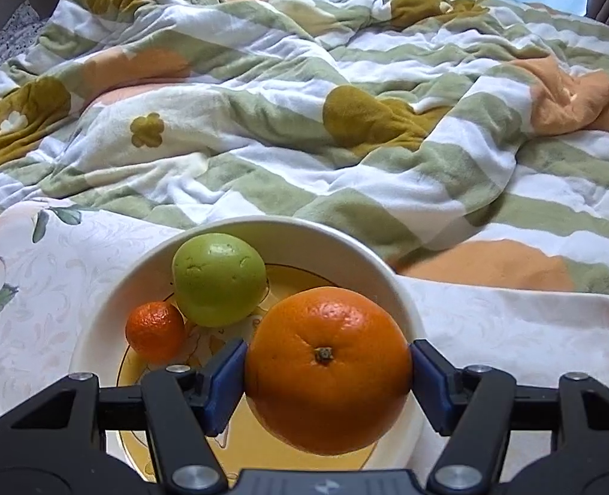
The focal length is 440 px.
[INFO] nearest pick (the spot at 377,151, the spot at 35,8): The spot at 377,151.
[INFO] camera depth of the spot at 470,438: 7 centimeters.
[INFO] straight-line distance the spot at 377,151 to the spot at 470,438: 51 centimeters.
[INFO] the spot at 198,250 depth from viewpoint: 24 centimeters.
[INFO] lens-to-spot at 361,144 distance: 61 centimeters.
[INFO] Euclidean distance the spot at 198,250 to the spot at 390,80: 60 centimeters.
